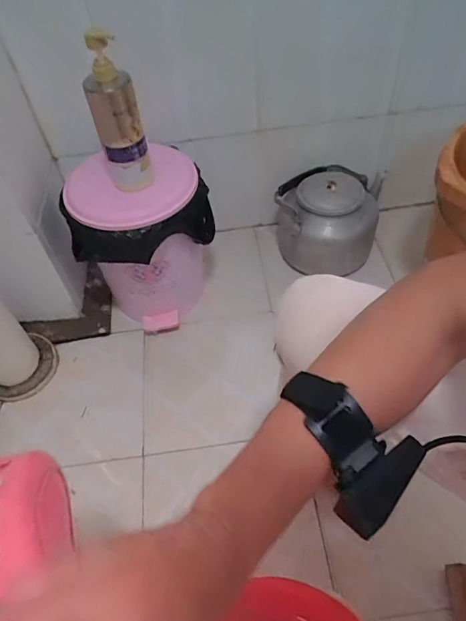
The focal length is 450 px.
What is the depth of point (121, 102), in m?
0.722
